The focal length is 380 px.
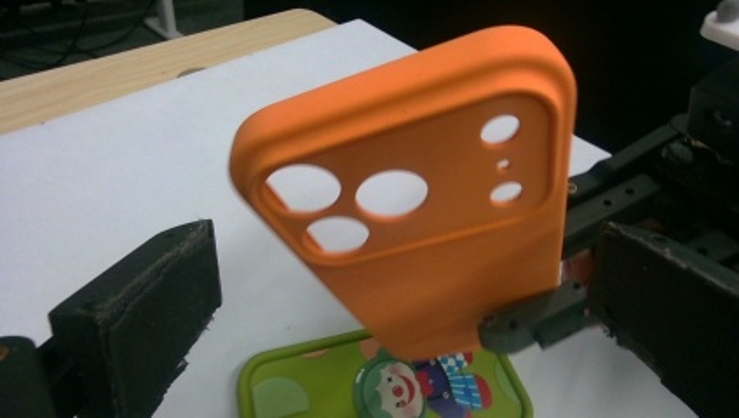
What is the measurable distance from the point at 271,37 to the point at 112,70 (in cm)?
18.6

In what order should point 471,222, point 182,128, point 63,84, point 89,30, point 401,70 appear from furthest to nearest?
point 89,30, point 63,84, point 182,128, point 471,222, point 401,70

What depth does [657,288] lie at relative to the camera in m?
0.070

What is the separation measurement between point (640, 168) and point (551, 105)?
11.6 centimetres

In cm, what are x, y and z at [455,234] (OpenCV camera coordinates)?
(2.3, 0.7, 10.1)

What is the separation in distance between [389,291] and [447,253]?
26 millimetres

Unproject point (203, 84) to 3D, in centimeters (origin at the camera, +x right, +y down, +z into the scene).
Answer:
(-15.3, -11.5, 34.6)

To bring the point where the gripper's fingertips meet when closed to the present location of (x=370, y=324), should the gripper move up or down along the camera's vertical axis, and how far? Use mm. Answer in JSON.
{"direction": "down", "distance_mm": 36}

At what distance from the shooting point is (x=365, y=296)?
0.124 metres

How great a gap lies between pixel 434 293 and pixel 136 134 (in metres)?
0.272

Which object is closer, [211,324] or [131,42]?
[211,324]

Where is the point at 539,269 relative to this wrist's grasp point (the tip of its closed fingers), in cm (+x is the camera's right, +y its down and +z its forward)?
(4.5, 1.2, 0.7)

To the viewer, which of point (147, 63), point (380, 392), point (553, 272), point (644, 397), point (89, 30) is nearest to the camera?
point (553, 272)

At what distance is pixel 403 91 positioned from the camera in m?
0.070

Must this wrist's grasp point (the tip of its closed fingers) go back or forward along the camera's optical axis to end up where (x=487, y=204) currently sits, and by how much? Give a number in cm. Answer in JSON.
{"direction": "back", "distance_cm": 2.1}

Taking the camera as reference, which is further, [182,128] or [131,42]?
[131,42]

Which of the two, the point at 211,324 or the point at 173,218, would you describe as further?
the point at 173,218

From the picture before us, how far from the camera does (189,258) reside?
76 mm

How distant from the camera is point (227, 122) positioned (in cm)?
32.0

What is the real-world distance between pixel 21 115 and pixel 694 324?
42.4 centimetres

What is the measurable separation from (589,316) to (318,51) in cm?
39.5

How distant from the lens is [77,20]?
1496 mm

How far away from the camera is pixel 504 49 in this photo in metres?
0.067

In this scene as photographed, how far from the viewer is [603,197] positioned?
152 mm

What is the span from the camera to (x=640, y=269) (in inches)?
2.87

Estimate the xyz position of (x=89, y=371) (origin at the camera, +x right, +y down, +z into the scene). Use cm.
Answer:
(-4.2, 2.4, 5.6)

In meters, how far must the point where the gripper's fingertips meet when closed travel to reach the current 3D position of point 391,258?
0.010
